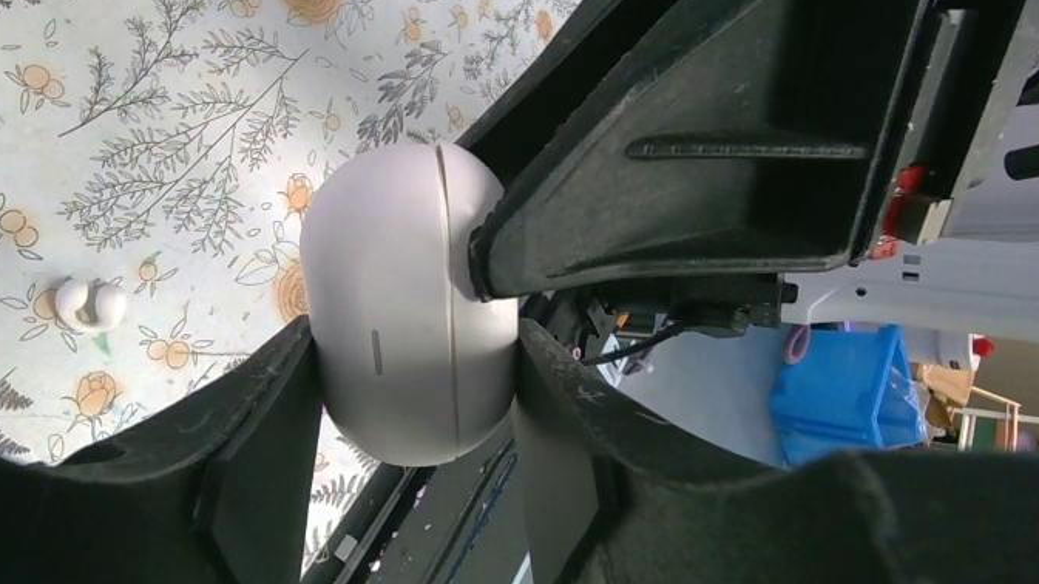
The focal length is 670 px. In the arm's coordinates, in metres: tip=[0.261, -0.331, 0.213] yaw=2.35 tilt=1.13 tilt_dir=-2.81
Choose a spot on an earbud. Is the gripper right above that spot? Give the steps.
Earbud: at (70, 295)
Going straight down, the gripper lands at: (123, 316)
Gap right in the image: about -0.021 m
Gap up in the image: about 0.008 m
Image right, in the arm's axes = (cos(yaw), sin(yaw)) = (cos(2.35), sin(2.35)) = (-0.703, 0.711)
Image up, in the arm's axes = (-sin(yaw), cos(yaw)) = (-0.711, -0.703)
Move = gap right * image right + gap up * image up = -0.021 * (-0.703, 0.711) + 0.008 * (-0.711, -0.703) = (0.009, -0.021) m
Target = tip + move = (0.261, -0.331) + (0.009, -0.021) = (0.270, -0.352) m
Length of the move = sqrt(0.009^2 + (-0.021)^2) = 0.023 m
Lined up (within 0.02 m)? 0.023 >= 0.02, so no
